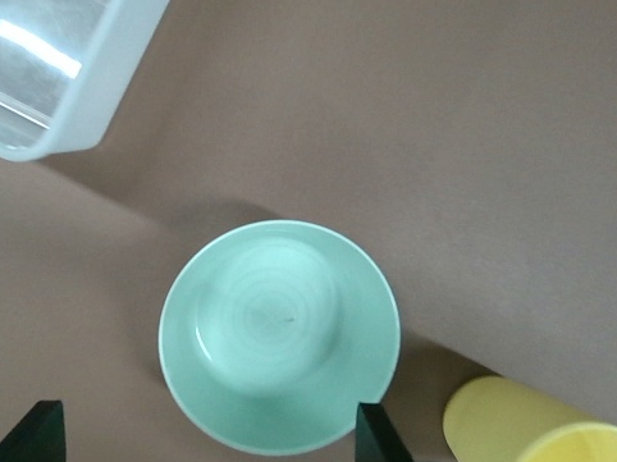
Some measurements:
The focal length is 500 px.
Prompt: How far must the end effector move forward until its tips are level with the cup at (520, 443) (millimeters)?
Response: roughly 63 mm

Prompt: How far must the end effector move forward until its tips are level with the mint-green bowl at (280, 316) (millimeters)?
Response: roughly 123 mm

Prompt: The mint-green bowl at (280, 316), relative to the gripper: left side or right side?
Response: right

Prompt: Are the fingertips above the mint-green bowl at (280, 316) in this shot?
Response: no

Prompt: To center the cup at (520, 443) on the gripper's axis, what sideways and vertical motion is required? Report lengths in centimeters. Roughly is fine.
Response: right by 14 cm, down by 4 cm

